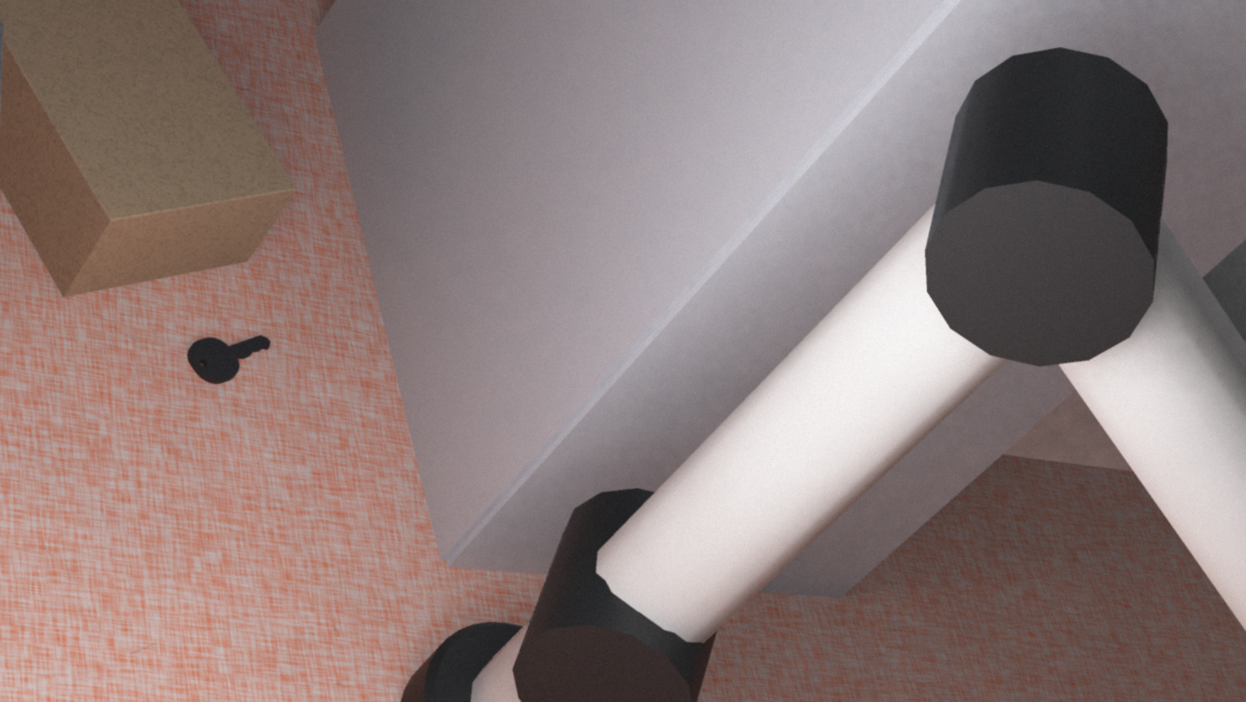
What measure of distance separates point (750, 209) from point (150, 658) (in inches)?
13.59

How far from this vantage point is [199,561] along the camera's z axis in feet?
3.671

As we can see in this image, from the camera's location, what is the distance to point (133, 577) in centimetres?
109.3

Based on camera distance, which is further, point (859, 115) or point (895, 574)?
point (895, 574)

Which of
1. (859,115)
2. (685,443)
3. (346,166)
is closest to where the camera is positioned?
(859,115)

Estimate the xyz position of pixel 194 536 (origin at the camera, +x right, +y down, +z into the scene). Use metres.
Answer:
(-0.208, 0.090, 1.126)

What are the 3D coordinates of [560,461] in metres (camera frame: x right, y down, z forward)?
(-0.031, 0.055, 1.143)

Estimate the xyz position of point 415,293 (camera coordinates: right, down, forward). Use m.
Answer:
(-0.113, -0.031, 1.258)

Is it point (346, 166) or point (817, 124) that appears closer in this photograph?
point (817, 124)

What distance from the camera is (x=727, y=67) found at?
3.430ft

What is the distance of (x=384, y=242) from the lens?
4.248 ft

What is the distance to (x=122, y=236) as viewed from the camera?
1.151 metres

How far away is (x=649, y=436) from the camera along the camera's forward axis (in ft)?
3.757

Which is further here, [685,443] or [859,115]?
[685,443]

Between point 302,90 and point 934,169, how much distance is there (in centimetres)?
48.0

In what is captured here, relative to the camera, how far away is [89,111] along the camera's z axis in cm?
116.7

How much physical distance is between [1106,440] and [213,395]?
1.622 ft

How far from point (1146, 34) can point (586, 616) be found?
34.5 cm

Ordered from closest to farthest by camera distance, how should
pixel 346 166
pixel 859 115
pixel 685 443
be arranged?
pixel 859 115 < pixel 685 443 < pixel 346 166

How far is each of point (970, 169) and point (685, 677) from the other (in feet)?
0.951

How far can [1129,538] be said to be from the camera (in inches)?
60.61

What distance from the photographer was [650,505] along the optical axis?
1013mm

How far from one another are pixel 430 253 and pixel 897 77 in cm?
37.0
